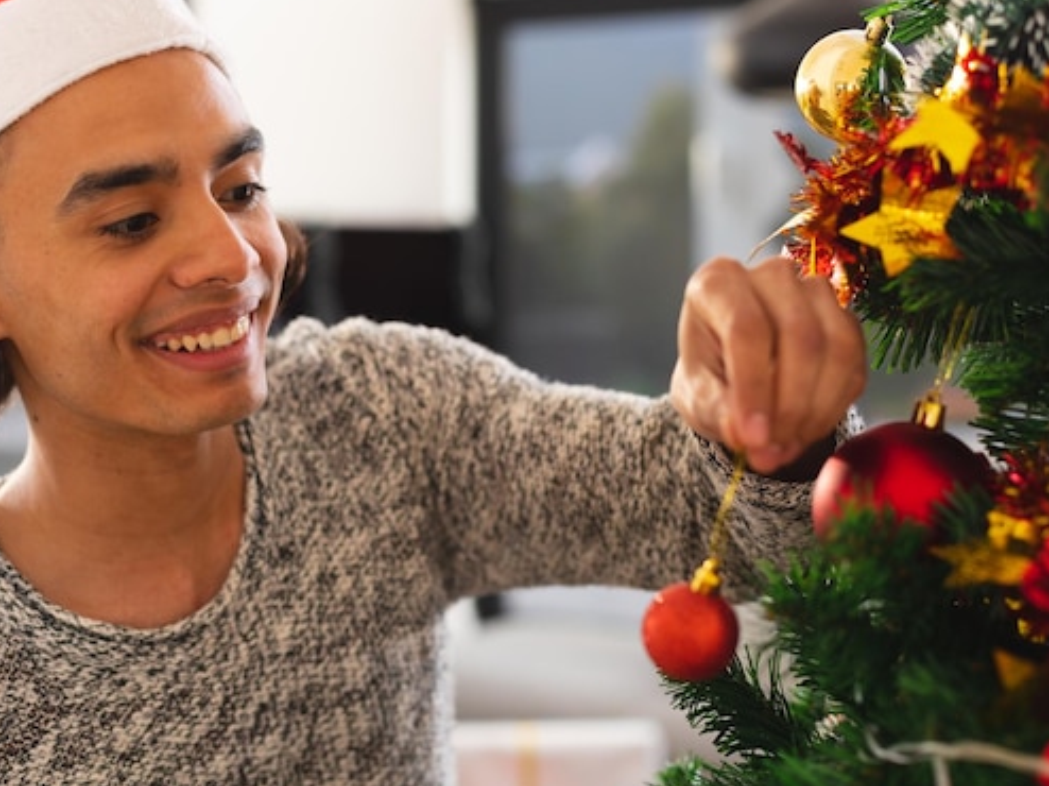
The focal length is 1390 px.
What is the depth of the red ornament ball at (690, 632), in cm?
56.3
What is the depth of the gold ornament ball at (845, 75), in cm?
64.1
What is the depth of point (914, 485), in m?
0.512
